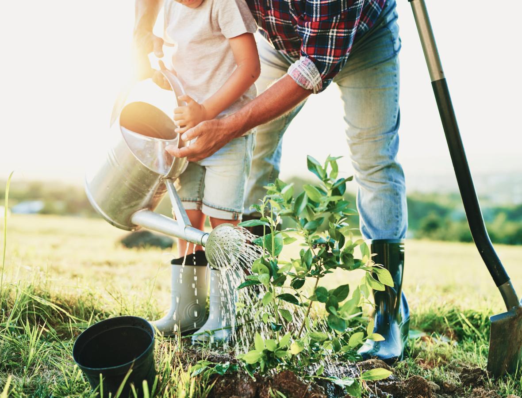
Based on this photo, what's the distance between the black rubber boot @ (389, 305) and the metal watering can @ (147, 174)? Reply in plain English.
=> They're about 0.73 meters apart.
Determine the distance from the point at (321, 193) to the white rubber boot @ (186, 298). Reply in plain English.
=> My estimate is 0.68 meters.
Estimate how far the point at (307, 223) lies from the point at (355, 86) in the physical scene. Reply in plain English.
=> About 0.68 meters, straight-line.
Is the point at (307, 223) or is the black rubber boot @ (389, 305) the farther one from the camera? Reply in plain English.
=> The black rubber boot @ (389, 305) is further.
Can you tell how far the point at (2, 299) is from the camera? Reply in plain English.
=> 1.86 meters, roughly.
Compute the depth of the metal watering can @ (147, 174) in camera coordinates. Reply in plain English.
=> Maybe 1.77 meters.
From the camera's viewpoint, is the point at (321, 193) closer in than the point at (355, 86)?
=> Yes
Please tell me the depth of the white rubber boot @ (186, 298) as seen from the camera. Reply in plain English.
=> Roughly 1.92 meters.
